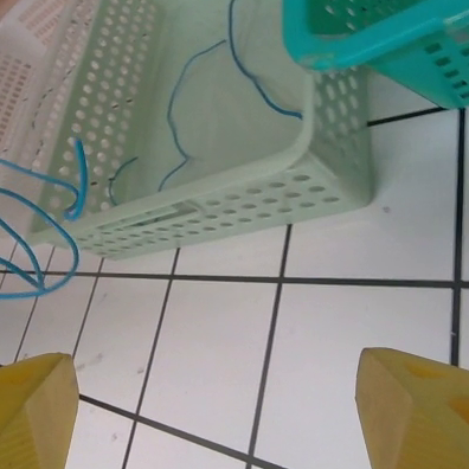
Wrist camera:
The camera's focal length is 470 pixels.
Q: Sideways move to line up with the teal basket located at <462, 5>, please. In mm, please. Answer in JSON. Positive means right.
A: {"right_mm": 81}
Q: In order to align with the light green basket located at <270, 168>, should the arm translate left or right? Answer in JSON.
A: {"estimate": "right"}
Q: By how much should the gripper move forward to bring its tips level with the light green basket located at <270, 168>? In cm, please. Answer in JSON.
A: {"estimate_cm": 12.8}
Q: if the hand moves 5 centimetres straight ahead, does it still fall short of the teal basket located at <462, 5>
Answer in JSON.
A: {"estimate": true}
